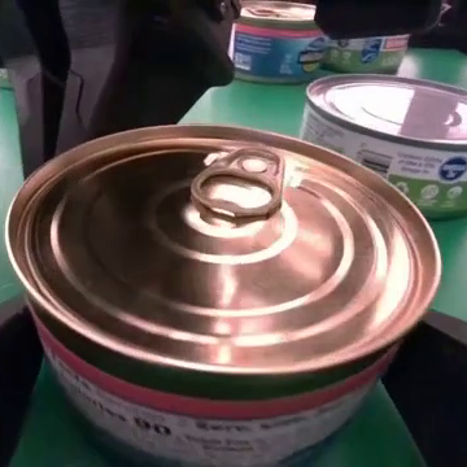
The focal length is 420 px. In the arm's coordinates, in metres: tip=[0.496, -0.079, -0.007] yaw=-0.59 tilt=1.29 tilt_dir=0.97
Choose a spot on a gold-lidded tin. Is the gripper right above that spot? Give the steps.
Gold-lidded tin: pixel (223, 253)
Going straight down, the gripper lands at: (210, 310)
Error right in the image ≈ -0.001 m
Error up in the image ≈ -0.011 m (as if seen from straight overhead; perspective puts the point's pixel above the landing spot)
Image right, in the arm's axes = (cos(yaw), sin(yaw)) = (cos(-0.59), sin(-0.59)) = (0.831, -0.556)
Image up, in the arm's axes = (-sin(yaw), cos(yaw)) = (0.556, 0.831)
Move = error right * image right + error up * image up = -0.001 * (0.831, -0.556) + (-0.011) * (0.556, 0.831) = (-0.007, -0.009) m
Goal = tip + move = (0.496, -0.079) + (-0.007, -0.009) = (0.489, -0.088) m
Length of the move = sqrt((-0.007)^2 + (-0.009)^2) = 0.011 m
Lined up (within 0.02 m)? 0.011 < 0.02, so yes
